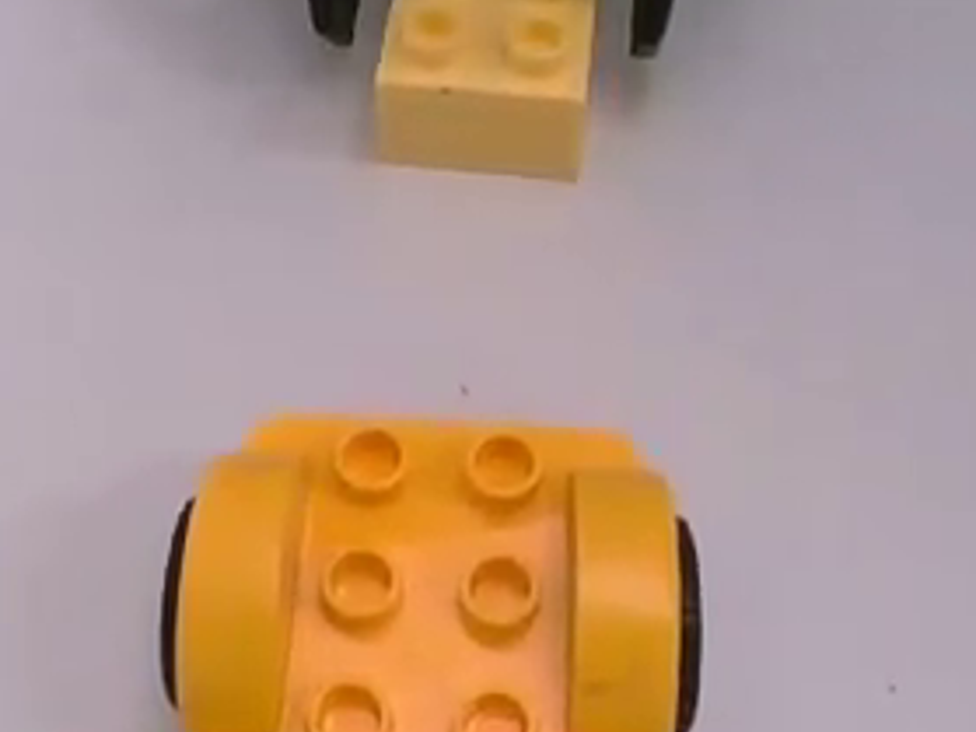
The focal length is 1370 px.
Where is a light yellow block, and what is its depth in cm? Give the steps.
Position in the image: (488, 43)
Opposite edges: (387, 38), (588, 58)
Apparent span = √((588 - 387)² + (58 - 38)²) = 202 px
Real span ≈ 3.1 cm
Depth = focal length × real span / apparent span = 1370 × 3.1 / 202 = 21.0 cm
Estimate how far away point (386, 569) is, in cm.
16.0
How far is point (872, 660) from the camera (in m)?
0.174
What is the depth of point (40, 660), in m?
0.179
